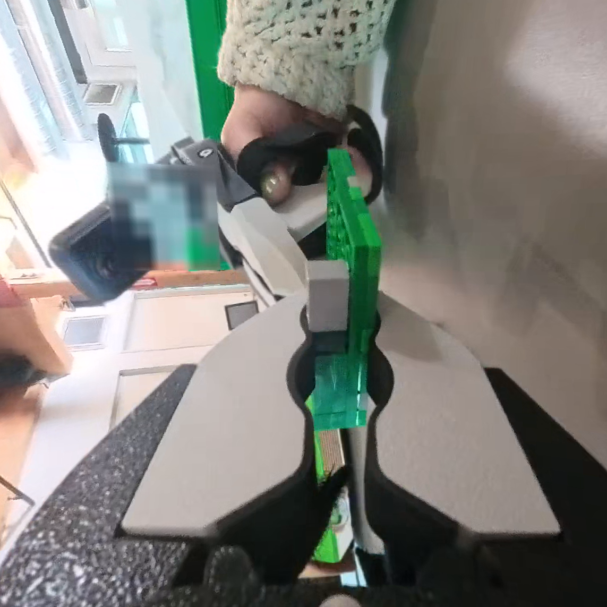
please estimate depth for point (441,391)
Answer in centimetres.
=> 8.5 cm
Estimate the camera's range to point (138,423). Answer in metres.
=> 0.082 m
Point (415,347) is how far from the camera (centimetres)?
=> 9.9 cm
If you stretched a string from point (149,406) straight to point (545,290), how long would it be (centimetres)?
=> 11.2 cm
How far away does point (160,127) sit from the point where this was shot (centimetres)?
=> 57.1 cm
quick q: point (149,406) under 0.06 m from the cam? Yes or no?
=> no
